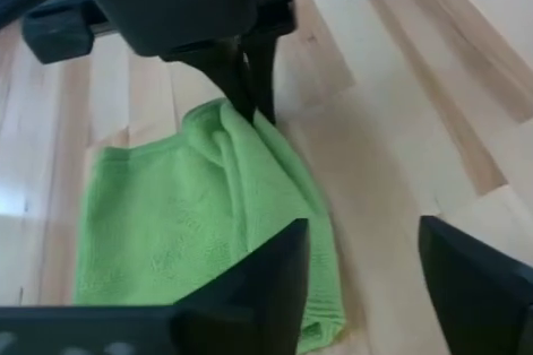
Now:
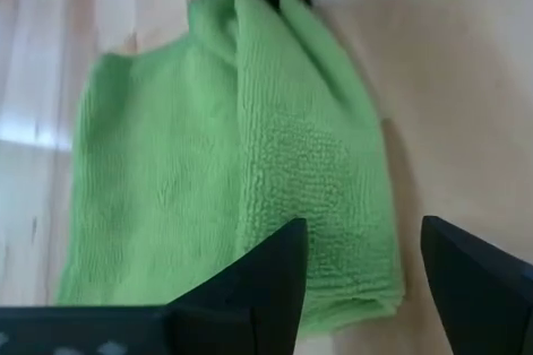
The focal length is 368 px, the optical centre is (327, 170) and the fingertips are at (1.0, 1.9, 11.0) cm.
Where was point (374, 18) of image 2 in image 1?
[319, 138]
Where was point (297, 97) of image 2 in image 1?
[277, 190]
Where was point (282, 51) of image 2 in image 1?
[262, 156]
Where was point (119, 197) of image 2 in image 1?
[117, 265]
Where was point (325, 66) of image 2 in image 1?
[290, 170]
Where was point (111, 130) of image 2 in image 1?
[112, 209]
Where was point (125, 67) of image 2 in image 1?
[124, 157]
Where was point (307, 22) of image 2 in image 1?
[275, 137]
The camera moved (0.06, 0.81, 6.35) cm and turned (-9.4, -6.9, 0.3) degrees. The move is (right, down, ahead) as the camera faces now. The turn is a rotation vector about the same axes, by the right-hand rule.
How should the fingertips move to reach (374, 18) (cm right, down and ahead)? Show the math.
Same point in image 1: (319, 138)
Lens distortion: small
Without the rotation = (319, 138) rotated by (9.4, 6.9, -0.3) degrees = (364, 75)
Disparity in y = 75 − 18 = 57 px
Pixels from centre = 75 − 170 = -95 px
Depth = (focal length × move down − pixels from centre × move ahead) ÷ disparity = (368 × 0.81 − (-95) × 6.35) ÷ 57 = (298.08 − (-603.25)) ÷ 57 = 901.33 ÷ 57 = 15.8 cm
Right of the camera = (x − centre x) × depth ÷ focal length = (374 − 327) × 15.8 ÷ 368 = 2.0 cm
Down from the camera = (y − centre y) × depth ÷ focal length = (18 − 170) × 15.8 ÷ 368 = -6.5 cm
Offset = (right, down, depth) − fingertips = (2.0, -6.5, 15.8) − (1.0, 1.9, 11.0) = (1.0, -8.4, 4.8) cm
Is that point where the fingertips would close? no
